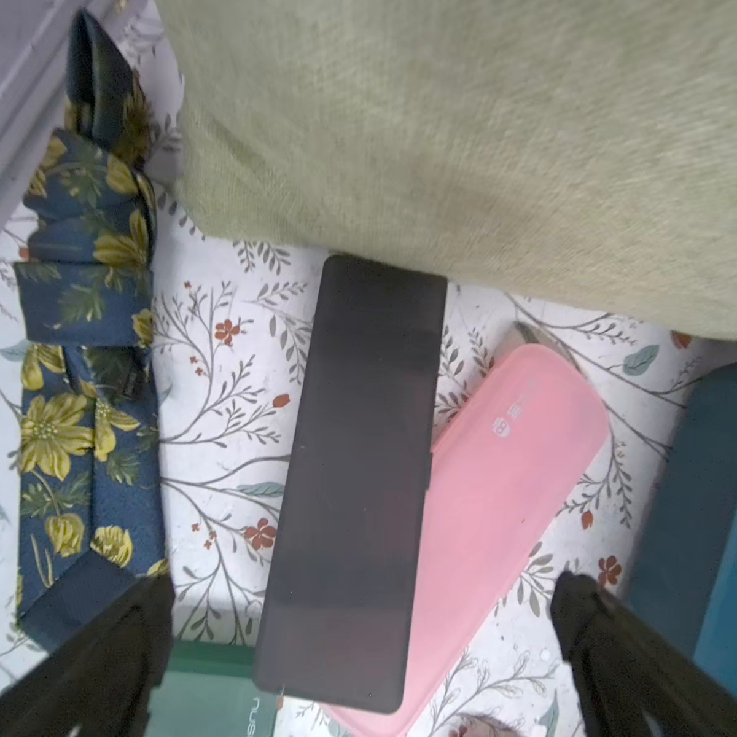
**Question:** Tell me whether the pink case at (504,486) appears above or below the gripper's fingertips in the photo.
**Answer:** In the photo, the pink case at (504,486) is above the gripper's fingertips.

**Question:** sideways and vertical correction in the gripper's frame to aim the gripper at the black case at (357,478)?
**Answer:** You'd move 0.9cm left and 4.6cm down.

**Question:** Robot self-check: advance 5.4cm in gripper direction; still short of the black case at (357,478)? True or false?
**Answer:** True.

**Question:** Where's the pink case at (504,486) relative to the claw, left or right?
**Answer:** Right, I think.

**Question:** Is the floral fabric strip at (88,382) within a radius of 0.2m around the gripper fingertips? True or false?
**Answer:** True.

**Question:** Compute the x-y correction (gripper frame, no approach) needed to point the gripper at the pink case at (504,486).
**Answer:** Move the gripper 7.1cm right and 7.0cm down.

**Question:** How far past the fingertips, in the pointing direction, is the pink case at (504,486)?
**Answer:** I'd say 11.2cm.

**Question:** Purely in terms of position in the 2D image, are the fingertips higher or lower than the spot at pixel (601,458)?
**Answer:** In the 2D image, the fingertips appear lower than the spot at pixel (601,458).

